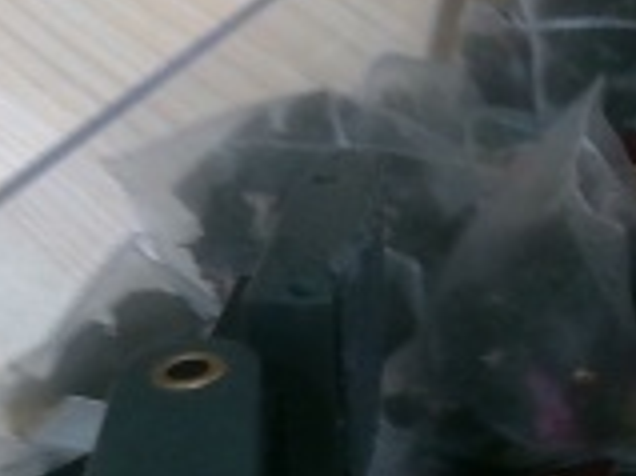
Q: Estimate the camera's range to the point at (x=438, y=130). Report lengths in cm. Roughly is fine. Reply in plain English.
A: About 12 cm from the camera.
Q: Compared to the point at (x=622, y=406), how much farther from the lens is the point at (x=146, y=106) in cm? Roughly is fine. Reply in plain English.
A: 7 cm behind.
Q: If I'm looking through this camera, how far away is the point at (x=338, y=334) in cm? Roughly is fine. Reply in plain English.
A: Around 7 cm.
Q: distance from the point at (x=146, y=106) to the point at (x=622, y=406) in cm? Roughly is fine. Reply in plain English.
A: Around 10 cm, point to point.
Q: How far is the point at (x=438, y=130) away from the point at (x=298, y=410) in cm? Roughly is fine. Reply in plain English.
A: My estimate is 5 cm.
